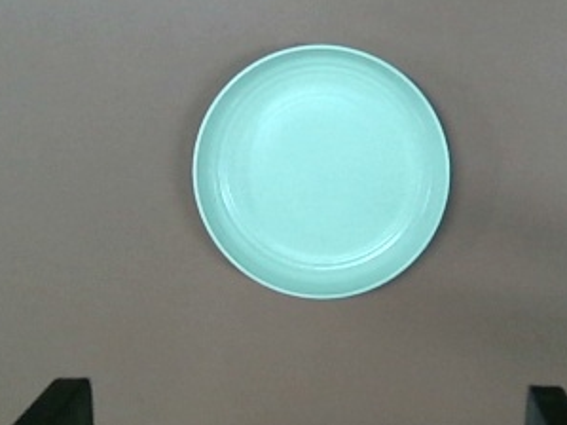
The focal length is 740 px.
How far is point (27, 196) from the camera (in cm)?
59.3
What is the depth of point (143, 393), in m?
0.61
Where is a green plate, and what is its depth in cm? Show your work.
Pixel: (323, 169)
Edge pixels: (192, 171), (450, 171)
Size in the image = 450 - 192 = 258 px
Actual size ~ 20.0 cm
Depth = focal length * actual size / size in the image = 740 * 20.0 / 258 = 57.4 cm
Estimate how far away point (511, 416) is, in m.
0.62
